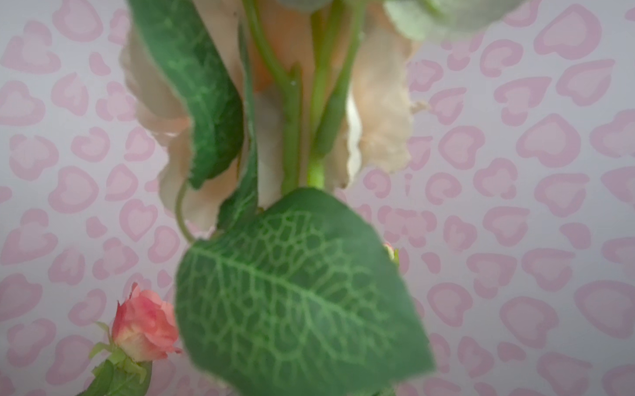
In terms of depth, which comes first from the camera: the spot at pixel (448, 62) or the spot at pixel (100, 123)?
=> the spot at pixel (100, 123)
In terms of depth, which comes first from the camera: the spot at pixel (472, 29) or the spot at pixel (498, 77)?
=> the spot at pixel (472, 29)
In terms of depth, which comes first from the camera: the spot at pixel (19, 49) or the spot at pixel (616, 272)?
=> the spot at pixel (19, 49)
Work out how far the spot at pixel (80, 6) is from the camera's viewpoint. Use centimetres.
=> About 41.1 centimeters from the camera.
